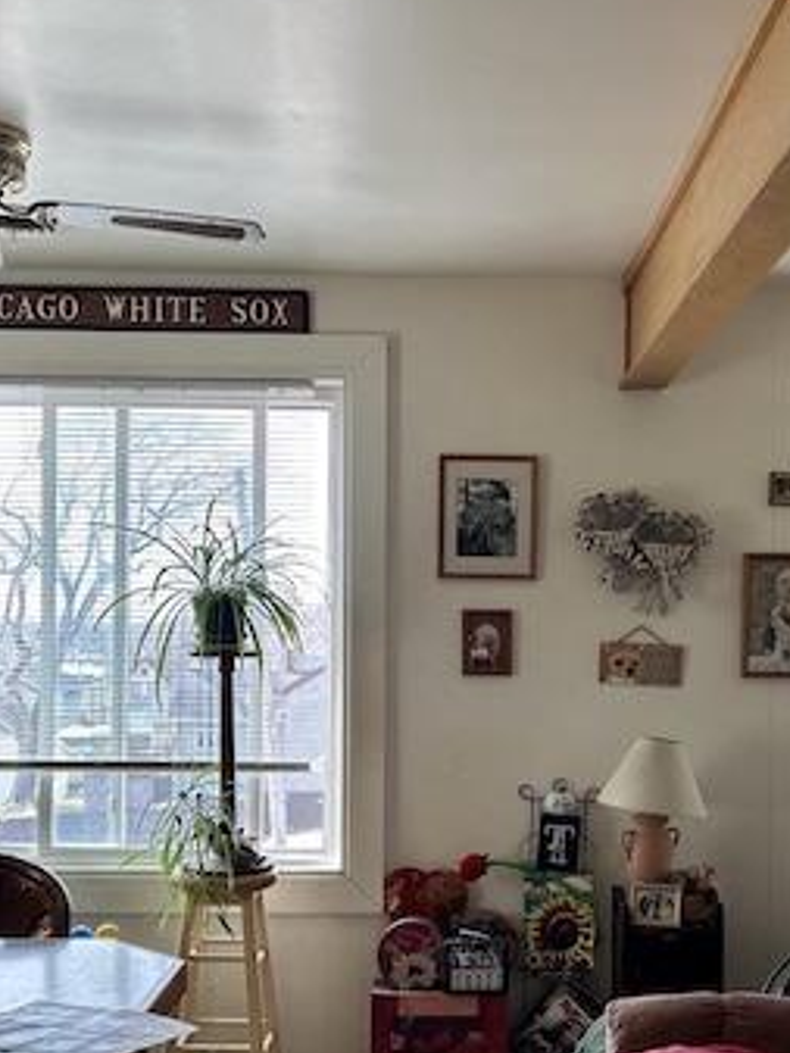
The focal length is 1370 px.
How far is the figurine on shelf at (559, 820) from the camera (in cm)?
426.2
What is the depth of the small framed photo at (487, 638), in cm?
435.2
